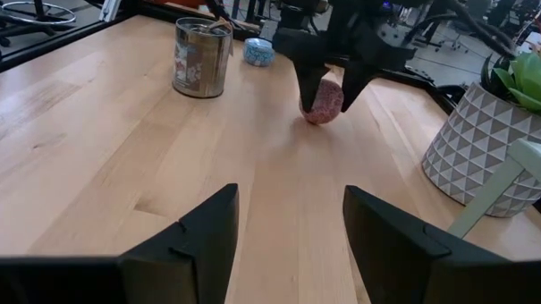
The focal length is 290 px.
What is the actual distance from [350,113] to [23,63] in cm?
48.6

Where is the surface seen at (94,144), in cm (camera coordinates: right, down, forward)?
(-17.8, -0.8, 28.9)

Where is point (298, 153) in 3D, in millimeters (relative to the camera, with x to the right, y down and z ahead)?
(34, 1, 364)

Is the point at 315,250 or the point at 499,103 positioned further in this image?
the point at 499,103

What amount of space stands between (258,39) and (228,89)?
0.551 feet

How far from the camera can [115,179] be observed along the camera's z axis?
10.26 inches

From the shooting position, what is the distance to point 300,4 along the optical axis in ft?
2.026

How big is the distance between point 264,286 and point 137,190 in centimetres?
13.7

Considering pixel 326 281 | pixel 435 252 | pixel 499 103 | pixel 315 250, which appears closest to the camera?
pixel 435 252

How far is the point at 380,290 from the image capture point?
3.18 inches

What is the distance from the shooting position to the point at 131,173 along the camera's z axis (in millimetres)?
271

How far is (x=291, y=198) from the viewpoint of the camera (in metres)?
0.297

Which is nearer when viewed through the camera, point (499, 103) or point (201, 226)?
point (201, 226)

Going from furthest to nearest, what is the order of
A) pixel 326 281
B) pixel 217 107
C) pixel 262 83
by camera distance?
pixel 262 83
pixel 217 107
pixel 326 281

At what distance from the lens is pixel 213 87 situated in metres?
0.415

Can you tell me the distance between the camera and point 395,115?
1.779ft

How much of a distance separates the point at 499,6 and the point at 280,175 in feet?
17.202

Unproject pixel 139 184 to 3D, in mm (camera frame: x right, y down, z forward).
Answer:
(-119, 30, 263)

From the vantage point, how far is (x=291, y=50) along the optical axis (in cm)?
33.4

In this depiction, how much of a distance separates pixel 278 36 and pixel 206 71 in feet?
0.361

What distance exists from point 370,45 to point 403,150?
186mm

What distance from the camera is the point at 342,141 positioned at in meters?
0.416

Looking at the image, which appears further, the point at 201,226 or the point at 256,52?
the point at 256,52
